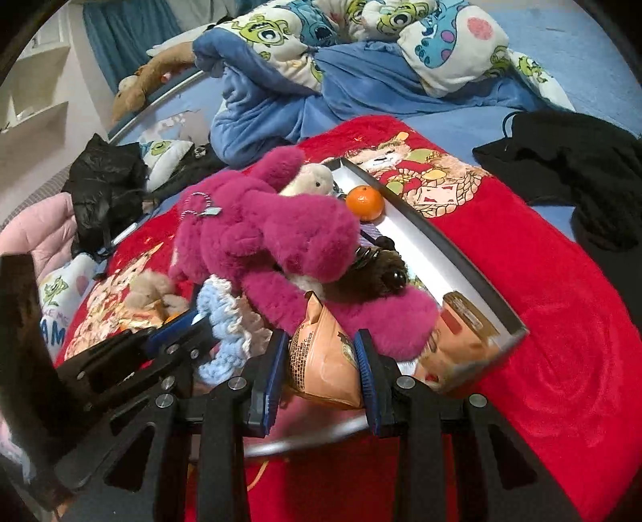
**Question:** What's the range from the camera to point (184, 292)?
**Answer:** Approximately 298 millimetres.

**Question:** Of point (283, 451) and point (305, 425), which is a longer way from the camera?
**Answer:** Point (305, 425).

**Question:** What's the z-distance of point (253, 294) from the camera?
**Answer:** Approximately 134 millimetres.

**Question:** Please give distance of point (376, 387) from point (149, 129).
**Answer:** Approximately 1510 millimetres.

